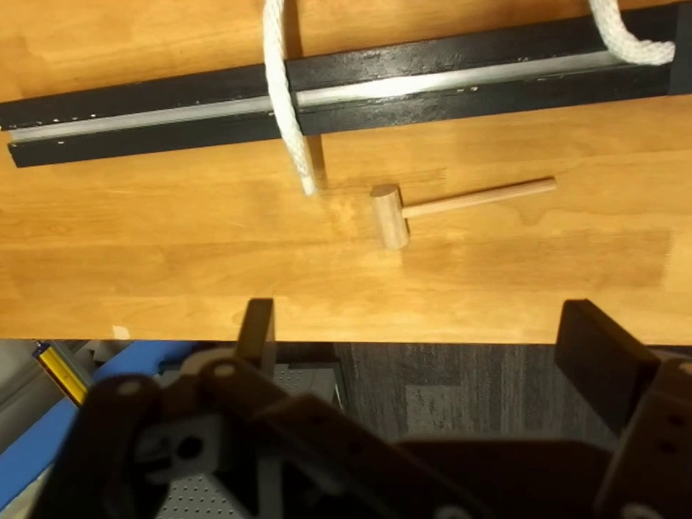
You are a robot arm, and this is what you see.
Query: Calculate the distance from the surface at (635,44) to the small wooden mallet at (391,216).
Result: approx. 24.9 cm
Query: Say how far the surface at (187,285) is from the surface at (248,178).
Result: approx. 17.6 cm
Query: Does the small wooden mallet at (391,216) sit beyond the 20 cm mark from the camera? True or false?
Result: true
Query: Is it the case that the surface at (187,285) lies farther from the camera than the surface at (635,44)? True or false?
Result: true
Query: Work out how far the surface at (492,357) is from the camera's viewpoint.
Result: approx. 154.0 cm
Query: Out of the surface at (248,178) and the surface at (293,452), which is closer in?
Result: the surface at (293,452)
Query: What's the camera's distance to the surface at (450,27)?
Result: approx. 48.0 cm
